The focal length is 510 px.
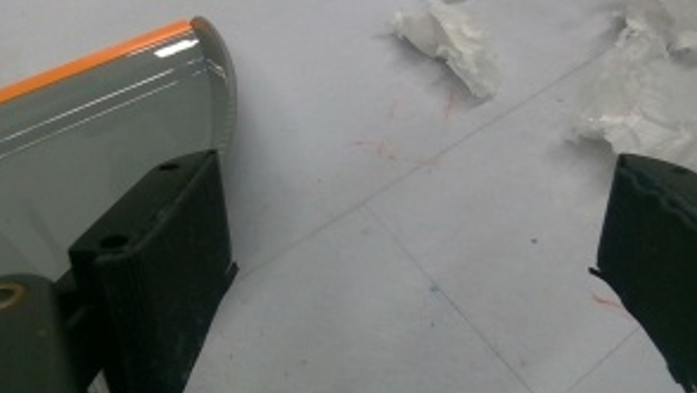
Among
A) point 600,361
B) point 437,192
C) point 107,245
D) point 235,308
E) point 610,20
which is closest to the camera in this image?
point 107,245

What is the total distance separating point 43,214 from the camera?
197mm

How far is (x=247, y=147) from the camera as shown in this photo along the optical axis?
20.9 centimetres

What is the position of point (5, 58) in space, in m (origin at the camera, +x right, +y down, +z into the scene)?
(-0.158, -0.064, 0.251)

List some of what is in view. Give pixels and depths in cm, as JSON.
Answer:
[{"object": "grey dustpan", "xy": [13, 171], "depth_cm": 21.0}]

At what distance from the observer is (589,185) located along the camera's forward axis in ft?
0.606

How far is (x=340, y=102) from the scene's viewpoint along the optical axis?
21.9 cm

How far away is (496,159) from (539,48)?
0.067 metres

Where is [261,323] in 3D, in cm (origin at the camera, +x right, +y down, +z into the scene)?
(-2.8, 4.1, 16.6)

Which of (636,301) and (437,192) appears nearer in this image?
(636,301)

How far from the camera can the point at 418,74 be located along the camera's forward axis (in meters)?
0.225

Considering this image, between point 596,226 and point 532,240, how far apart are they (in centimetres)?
2.4

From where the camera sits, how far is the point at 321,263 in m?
0.176

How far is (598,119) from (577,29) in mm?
66

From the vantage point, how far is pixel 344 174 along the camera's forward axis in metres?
0.198

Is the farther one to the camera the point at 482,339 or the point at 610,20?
the point at 610,20

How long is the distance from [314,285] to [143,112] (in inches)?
4.36

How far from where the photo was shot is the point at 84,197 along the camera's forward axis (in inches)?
7.88
